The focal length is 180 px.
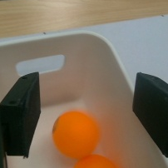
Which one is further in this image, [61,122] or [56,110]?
[56,110]

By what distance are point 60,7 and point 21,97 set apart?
0.28 meters

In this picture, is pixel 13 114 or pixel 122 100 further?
pixel 122 100

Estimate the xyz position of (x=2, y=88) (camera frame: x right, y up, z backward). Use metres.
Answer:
(-0.071, -0.004, -0.151)

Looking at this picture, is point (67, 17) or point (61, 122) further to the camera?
point (67, 17)

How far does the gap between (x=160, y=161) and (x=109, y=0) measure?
1.018 feet

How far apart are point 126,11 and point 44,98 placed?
0.24 meters

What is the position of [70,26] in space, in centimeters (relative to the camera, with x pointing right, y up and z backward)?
(-2.3, 9.5, -29.5)

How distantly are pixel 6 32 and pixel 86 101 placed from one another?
0.17 metres

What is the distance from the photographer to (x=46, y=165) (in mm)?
172

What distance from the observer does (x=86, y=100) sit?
0.660 ft

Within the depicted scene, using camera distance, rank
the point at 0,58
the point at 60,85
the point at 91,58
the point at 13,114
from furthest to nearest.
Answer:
the point at 60,85 > the point at 91,58 > the point at 0,58 > the point at 13,114

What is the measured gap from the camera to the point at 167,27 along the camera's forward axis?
0.987 ft

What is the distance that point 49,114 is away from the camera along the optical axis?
0.641ft

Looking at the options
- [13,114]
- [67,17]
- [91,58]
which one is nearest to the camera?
[13,114]

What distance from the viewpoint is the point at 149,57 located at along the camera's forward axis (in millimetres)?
266

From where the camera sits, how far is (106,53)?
137 millimetres

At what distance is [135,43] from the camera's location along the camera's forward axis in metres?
0.27

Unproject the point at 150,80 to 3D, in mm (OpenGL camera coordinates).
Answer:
(31, 2, -89)

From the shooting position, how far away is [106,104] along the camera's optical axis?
15.8 centimetres

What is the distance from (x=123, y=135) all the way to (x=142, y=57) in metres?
0.15

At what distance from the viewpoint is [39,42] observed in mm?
127
